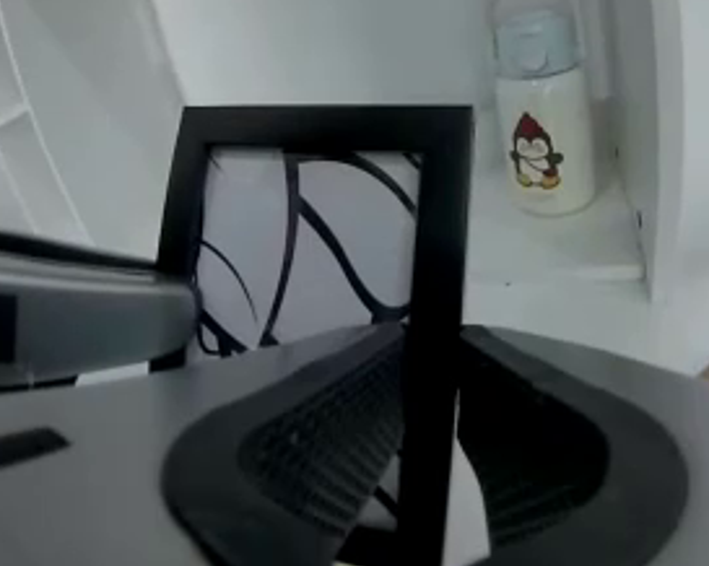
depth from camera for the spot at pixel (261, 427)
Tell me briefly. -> Depth: 7.6 centimetres.
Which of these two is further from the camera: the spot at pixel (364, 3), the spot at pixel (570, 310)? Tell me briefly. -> The spot at pixel (364, 3) is farther.
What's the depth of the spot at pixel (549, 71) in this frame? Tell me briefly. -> Looks like 24.3 centimetres.
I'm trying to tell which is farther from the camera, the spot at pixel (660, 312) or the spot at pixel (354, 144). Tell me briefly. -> It's the spot at pixel (660, 312).
